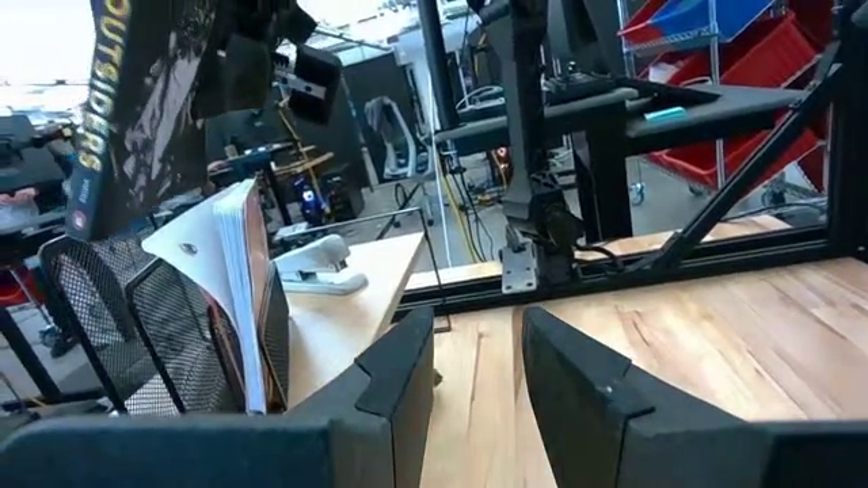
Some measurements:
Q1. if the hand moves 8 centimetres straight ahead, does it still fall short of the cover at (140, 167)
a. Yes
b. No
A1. a. Yes

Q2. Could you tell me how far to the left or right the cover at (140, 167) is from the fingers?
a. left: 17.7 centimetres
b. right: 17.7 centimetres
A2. a. left: 17.7 centimetres

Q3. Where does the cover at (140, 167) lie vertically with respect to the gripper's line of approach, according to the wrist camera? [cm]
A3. Up: 1.5 centimetres.

